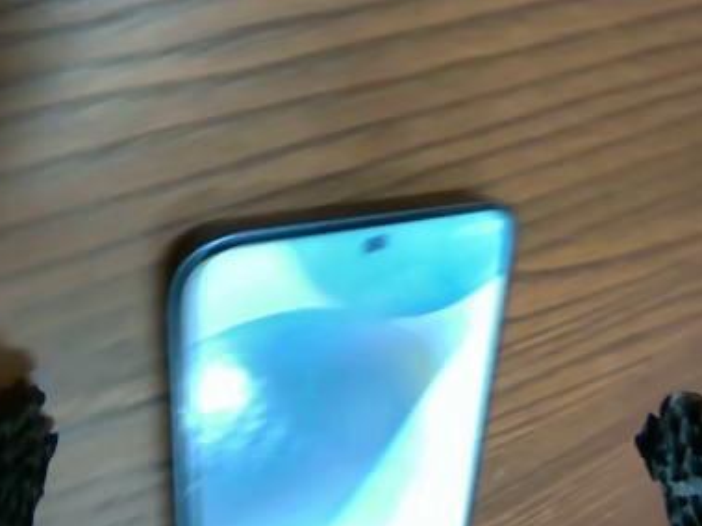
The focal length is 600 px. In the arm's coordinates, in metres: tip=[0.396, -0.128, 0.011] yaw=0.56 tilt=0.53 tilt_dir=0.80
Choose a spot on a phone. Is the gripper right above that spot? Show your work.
Phone: pixel (336, 313)
Where the gripper would land: (272, 368)
Gap right in the picture ≈ 0.013 m
Gap up in the picture ≈ 0.008 m
Picture right, in the arm's axes = (cos(yaw), sin(yaw)) = (cos(0.56), sin(0.56)) = (0.847, 0.531)
Picture up, in the arm's axes = (-sin(yaw), cos(yaw)) = (-0.531, 0.847)
Move = gap right · picture right + gap up · picture up = 0.013 · (0.847, 0.531) + 0.008 · (-0.531, 0.847) = (0.007, 0.014) m
Target = tip + move = (0.396, -0.128) + (0.007, 0.014) = (0.403, -0.114) m
Length of the move = √(0.007² + 0.014²) = 0.016 m
Lined up (within 0.02 m)? 0.016 < 0.02, so yes
